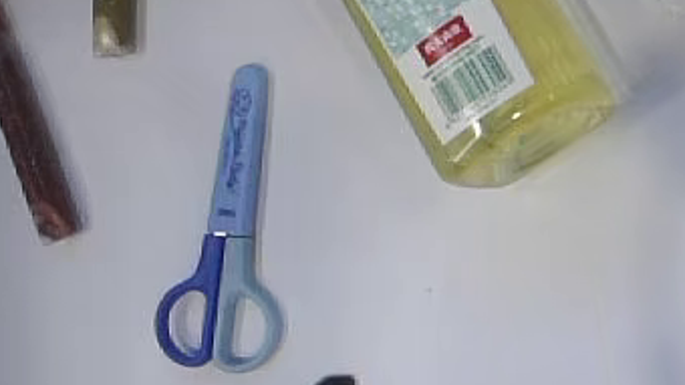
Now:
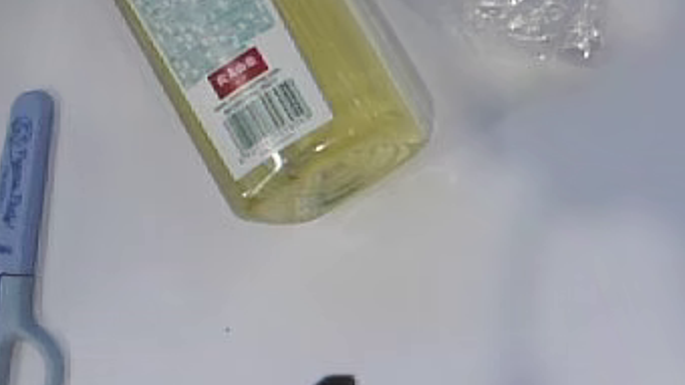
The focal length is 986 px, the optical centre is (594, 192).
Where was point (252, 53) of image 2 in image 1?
[458, 21]
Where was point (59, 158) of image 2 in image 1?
[274, 126]
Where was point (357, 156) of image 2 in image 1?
[555, 121]
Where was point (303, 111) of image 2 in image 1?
[505, 77]
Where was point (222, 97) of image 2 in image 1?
[430, 65]
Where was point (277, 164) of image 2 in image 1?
[477, 131]
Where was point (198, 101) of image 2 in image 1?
[407, 69]
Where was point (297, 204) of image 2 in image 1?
[495, 169]
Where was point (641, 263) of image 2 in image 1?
out of view
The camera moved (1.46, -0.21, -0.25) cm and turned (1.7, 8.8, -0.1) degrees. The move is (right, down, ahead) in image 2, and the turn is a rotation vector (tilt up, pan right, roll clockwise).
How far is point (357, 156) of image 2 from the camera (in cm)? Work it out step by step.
Same point in image 1: (555, 121)
Lens distortion: small
Corrected for the turn = (555, 121) rotated by (-1.7, -8.8, 0.1) degrees = (401, 149)
Parallax in x = 401 − 357 = 44 px
Pixels from centre = 401 − 594 = -193 px
Depth = (focal length × move right − pixels from centre × move ahead) ÷ parallax = (986 × 1.46 − (-193) × (-0.25)) ÷ 44 = (1439.56 − 48.25) ÷ 44 = 1391.31 ÷ 44 = 31.6 cm
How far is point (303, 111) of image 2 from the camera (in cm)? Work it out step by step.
Same point in image 1: (505, 77)
Lens distortion: small
Corrected for the turn = (505, 77) rotated by (-1.7, -8.8, 0.1) degrees = (350, 104)
Parallax in x = 350 − 303 = 47 px
Pixels from centre = 350 − 594 = -244 px
Depth = (focal length × move right − pixels from centre × move ahead) ÷ parallax = (986 × 1.46 − (-244) × (-0.25)) ÷ 47 = (1439.56 − 61) ÷ 47 = 1378.56 ÷ 47 = 29.3 cm
